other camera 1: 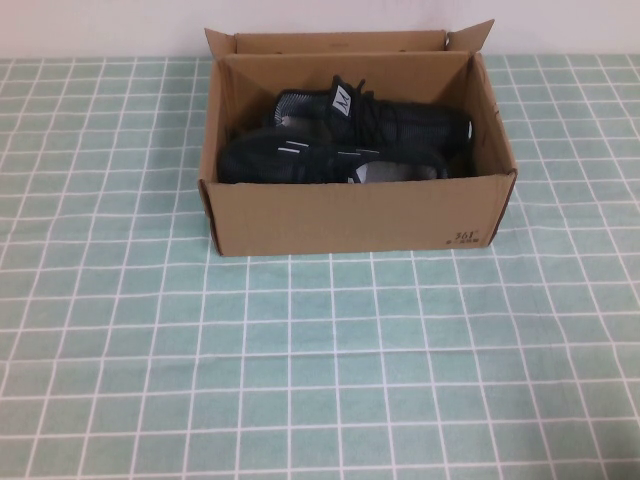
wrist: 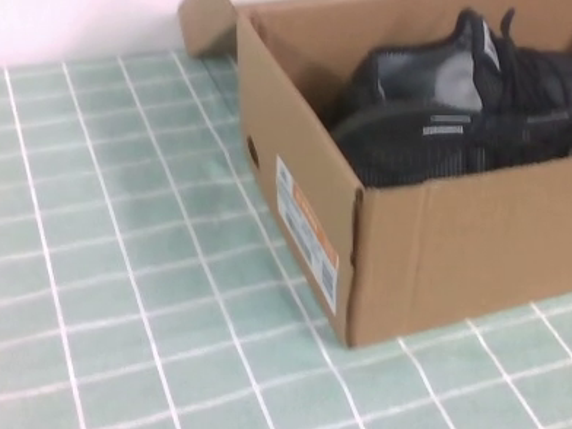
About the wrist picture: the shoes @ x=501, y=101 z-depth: 589 mm
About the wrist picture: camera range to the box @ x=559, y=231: 523 mm
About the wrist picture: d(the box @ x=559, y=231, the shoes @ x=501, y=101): 111 mm
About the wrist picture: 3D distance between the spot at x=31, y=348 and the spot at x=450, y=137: 282 mm
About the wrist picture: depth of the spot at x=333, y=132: 549 mm
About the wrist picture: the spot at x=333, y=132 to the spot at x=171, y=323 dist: 156 mm
